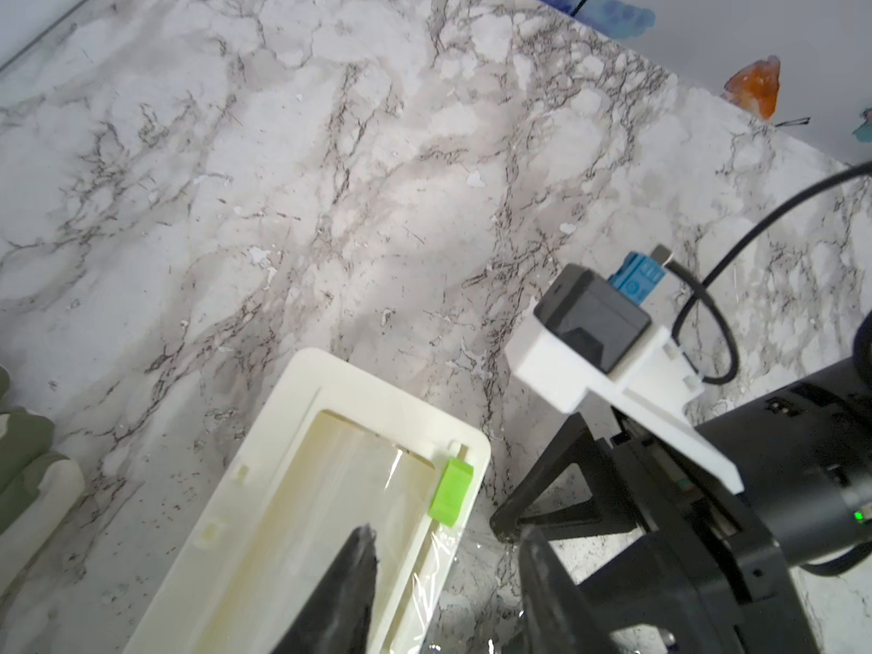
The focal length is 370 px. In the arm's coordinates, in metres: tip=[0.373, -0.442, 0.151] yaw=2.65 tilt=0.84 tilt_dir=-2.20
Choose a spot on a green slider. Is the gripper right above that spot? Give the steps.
Green slider: at (455, 480)
Where the gripper would land: (421, 520)
Error right in the picture ≈ 0.012 m
Error up in the picture ≈ 0.014 m
Picture right, in the arm's axes = (cos(yaw), sin(yaw)) = (cos(2.65), sin(2.65)) = (-0.882, 0.472)
Picture up, in the arm's axes = (-sin(yaw), cos(yaw)) = (-0.472, -0.882)
Move = error right × picture right + error up × picture up = 0.012 × (-0.882, 0.472) + 0.014 × (-0.472, -0.882) = (-0.017, -0.007) m
Goal = tip + move = (0.373, -0.442) + (-0.017, -0.007) = (0.356, -0.449) m
Length of the move = √((-0.017)² + (-0.007)²) = 0.018 m
Lined up (within 0.02 m)? 0.018 < 0.02, so yes
